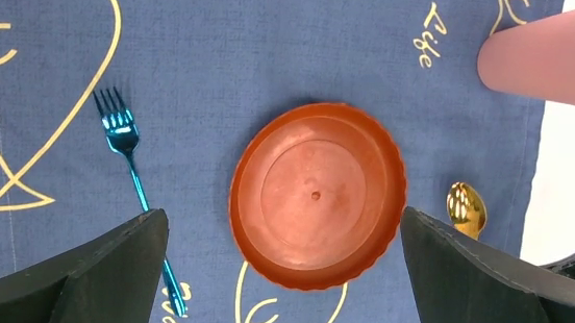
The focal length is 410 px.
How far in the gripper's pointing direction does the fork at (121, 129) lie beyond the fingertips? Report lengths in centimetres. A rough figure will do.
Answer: 15cm
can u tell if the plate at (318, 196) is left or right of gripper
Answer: Right
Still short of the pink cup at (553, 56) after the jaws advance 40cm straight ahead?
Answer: No
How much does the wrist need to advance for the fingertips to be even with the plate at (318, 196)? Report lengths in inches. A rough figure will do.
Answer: 6in
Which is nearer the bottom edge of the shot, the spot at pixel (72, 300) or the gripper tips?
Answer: The spot at pixel (72, 300)
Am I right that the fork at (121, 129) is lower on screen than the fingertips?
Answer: No
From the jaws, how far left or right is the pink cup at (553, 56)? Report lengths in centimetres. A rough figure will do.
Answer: Right 21cm
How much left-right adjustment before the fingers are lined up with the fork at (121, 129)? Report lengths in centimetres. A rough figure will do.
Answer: Left 13cm
